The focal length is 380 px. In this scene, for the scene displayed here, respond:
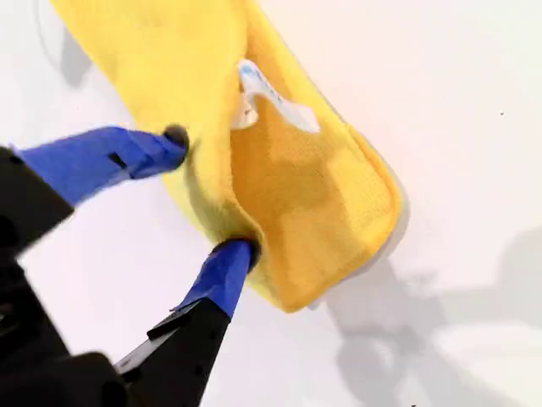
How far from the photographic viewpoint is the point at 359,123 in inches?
7.68

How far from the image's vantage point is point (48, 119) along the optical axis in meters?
0.32

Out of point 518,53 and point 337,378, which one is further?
point 337,378

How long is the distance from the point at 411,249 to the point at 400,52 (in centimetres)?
9.6

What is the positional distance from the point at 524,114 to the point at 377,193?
0.229 ft

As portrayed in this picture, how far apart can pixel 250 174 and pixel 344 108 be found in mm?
59

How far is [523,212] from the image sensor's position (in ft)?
0.56

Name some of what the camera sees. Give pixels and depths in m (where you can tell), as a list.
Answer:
- small white tag [271, 97]: 0.188 m
- towel [212, 195]

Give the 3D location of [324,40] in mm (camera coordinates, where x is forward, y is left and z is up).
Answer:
(193, -25, 82)

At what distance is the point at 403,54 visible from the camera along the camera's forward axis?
18.3cm

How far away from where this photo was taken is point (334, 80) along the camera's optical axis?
0.642 feet

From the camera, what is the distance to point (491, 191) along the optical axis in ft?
0.58

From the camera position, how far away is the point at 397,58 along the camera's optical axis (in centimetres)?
18.4

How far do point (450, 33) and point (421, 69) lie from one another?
1.8cm

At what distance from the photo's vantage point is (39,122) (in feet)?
1.06

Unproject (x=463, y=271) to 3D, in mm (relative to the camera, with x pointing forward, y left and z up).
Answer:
(185, -91, -33)
